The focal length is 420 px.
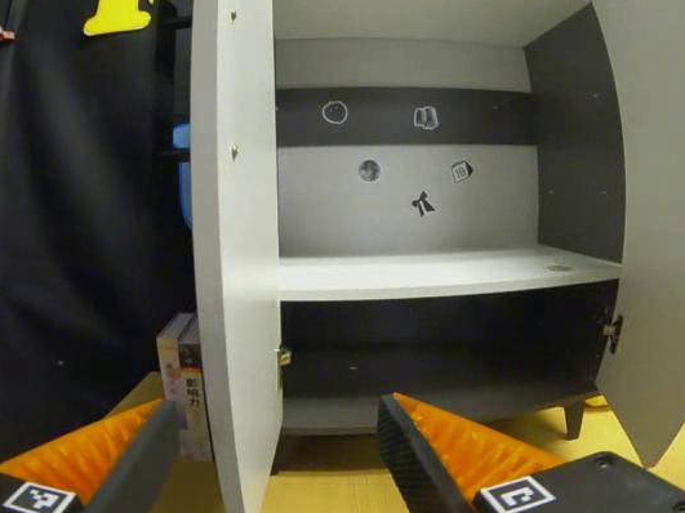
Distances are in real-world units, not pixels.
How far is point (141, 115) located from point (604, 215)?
94.8 centimetres

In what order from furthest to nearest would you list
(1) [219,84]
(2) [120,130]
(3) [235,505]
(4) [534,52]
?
1. (2) [120,130]
2. (4) [534,52]
3. (3) [235,505]
4. (1) [219,84]

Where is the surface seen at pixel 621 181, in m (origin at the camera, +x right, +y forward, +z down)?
(0.396, 0.474, -0.102)

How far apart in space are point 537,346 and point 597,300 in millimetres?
198

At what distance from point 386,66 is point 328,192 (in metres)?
0.288

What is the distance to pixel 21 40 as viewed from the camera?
25.71 inches

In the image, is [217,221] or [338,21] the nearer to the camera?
[217,221]

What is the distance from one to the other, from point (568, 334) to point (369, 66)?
63.2 cm

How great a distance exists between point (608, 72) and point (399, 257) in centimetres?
47.5

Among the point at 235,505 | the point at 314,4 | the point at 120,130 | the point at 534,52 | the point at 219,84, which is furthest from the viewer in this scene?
the point at 120,130

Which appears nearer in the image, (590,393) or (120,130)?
(590,393)

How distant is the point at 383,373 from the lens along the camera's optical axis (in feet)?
2.086

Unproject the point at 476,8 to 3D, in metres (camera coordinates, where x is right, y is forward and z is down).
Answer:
(0.232, 0.515, -0.426)

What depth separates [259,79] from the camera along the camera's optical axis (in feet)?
1.004

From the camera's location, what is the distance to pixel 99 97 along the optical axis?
2.530 ft

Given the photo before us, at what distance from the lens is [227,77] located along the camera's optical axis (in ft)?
0.648

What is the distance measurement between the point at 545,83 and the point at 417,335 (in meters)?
0.579

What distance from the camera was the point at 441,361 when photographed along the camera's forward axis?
670mm

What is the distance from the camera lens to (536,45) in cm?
62.8

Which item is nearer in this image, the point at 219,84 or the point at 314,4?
the point at 219,84

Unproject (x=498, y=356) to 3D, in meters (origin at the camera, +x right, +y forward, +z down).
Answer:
(0.278, 0.673, 0.202)

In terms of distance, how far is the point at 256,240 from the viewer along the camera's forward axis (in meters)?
0.293

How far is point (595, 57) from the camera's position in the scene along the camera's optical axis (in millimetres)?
464
